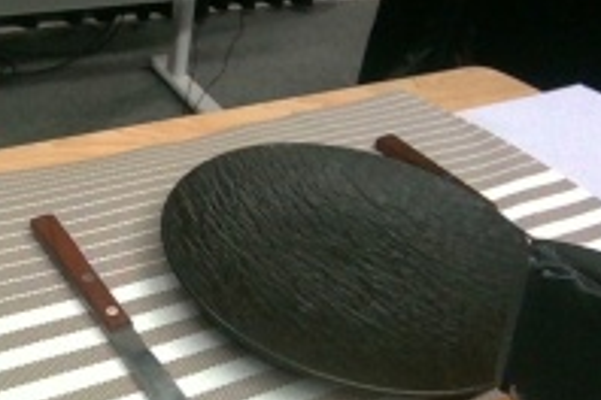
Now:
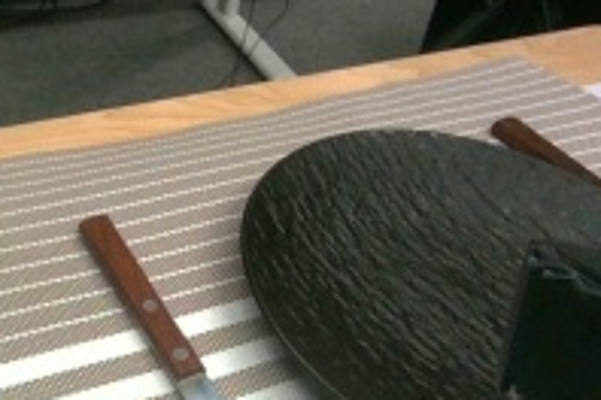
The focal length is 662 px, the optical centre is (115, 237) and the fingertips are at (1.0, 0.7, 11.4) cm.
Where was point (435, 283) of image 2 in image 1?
[320, 256]
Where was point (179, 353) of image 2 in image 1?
[110, 309]
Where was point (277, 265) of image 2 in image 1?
[191, 244]
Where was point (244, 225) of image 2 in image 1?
[164, 216]
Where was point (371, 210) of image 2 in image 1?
[270, 204]
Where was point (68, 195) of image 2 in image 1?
[21, 202]
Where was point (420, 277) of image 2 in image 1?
[308, 252]
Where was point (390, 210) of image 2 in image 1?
[285, 204]
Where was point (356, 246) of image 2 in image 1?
[257, 231]
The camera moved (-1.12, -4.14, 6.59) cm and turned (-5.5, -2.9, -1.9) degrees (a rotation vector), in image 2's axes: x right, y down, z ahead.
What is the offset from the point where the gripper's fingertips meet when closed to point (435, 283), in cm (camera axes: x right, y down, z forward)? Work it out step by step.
In image 1: (320, 256)
Lens distortion: small
Corrected for the turn = (320, 256) rotated by (5.5, 2.9, 1.9) degrees = (358, 200)
Parallax in y = 200 − 283 = -83 px
Pixels from centre = 200 − 237 = -37 px
Depth = (focal length × move down − pixels from centre × move ahead) ÷ parallax = (662 × (-4.14) − (-37) × 6.59) ÷ (-83) = (-2740.68 − (-243.83)) ÷ (-83) = -2496.85 ÷ (-83) = 30.1 cm
Right of the camera ≈ 14.7 cm
Down from the camera ≈ 2.1 cm
From the fingertips = (right, down, depth) − fingertips = (14.7, 2.1, 30.1) − (1.0, 0.7, 11.4) = (13.7, 1.4, 18.7) cm
Is that point where the fingertips would close? no
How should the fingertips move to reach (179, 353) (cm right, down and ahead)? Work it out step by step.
In image 1: (110, 309)
Lens distortion: small
Corrected for the turn = (110, 309) rotated by (5.5, 2.9, 1.9) degrees = (142, 246)
Parallax in y = 246 − 353 = -107 px
Pixels from centre = 246 − 237 = 9 px
Depth = (focal length × move down − pixels from centre × move ahead) ÷ parallax = (662 × (-4.14) − 9 × 6.59) ÷ (-107) = (-2740.68 − 59.31) ÷ (-107) = -2799.99 ÷ (-107) = 26.2 cm
Right of the camera = (x − centre x) × depth ÷ focal length = (179 − 115) × 26.2 ÷ 662 = 2.5 cm
Down from the camera = (y − centre y) × depth ÷ focal length = (353 − 237) × 26.2 ÷ 662 = 4.6 cm
From the fingertips = (right, down, depth) − fingertips = (2.5, 4.6, 26.2) − (1.0, 0.7, 11.4) = (1.5, 3.9, 14.8) cm
Is that point where the fingertips would close? no
